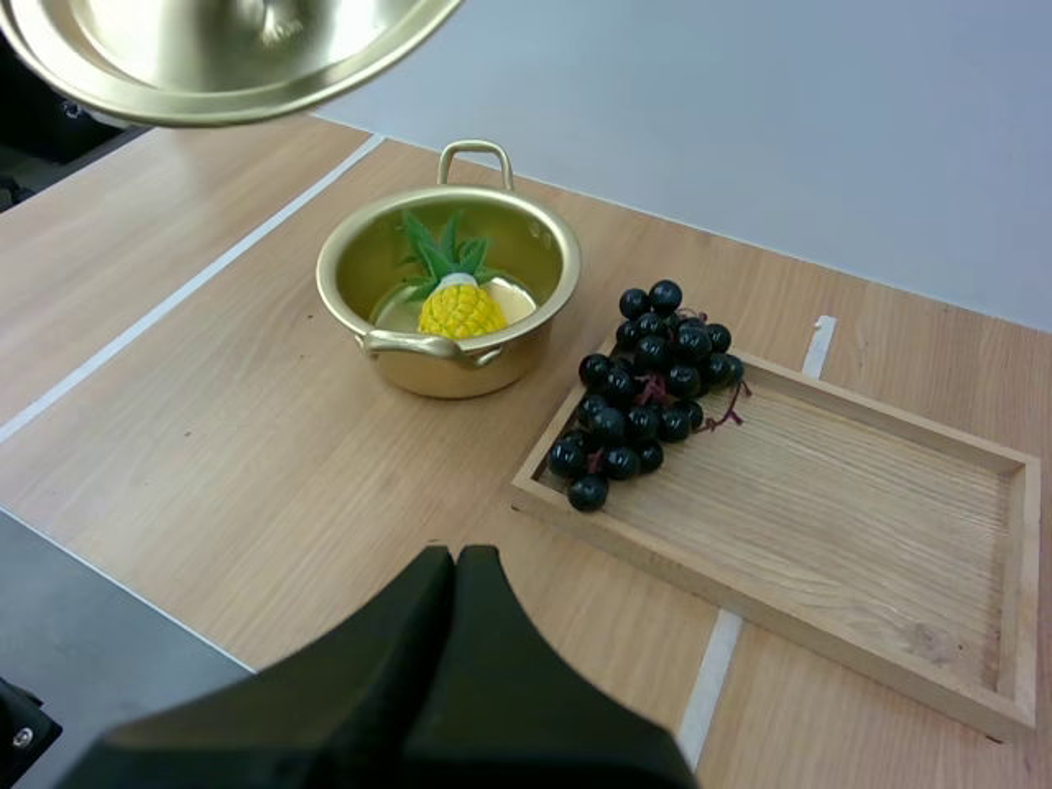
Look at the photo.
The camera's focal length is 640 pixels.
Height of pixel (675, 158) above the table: 55 millimeters
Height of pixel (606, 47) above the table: 127 millimeters
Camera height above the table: 325 millimeters
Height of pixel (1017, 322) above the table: 0 millimeters
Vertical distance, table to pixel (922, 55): 161 millimeters
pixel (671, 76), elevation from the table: 117 millimeters
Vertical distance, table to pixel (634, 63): 120 millimeters
